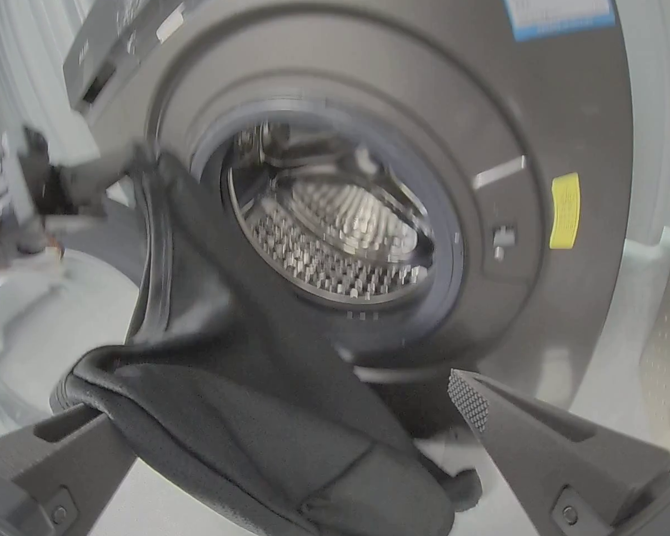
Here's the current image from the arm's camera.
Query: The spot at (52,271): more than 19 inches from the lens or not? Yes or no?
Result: No.
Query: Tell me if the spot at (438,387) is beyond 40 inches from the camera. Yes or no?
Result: No.
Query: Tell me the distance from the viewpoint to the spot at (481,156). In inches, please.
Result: 7.3 inches.
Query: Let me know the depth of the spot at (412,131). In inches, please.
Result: Approximately 7.7 inches.
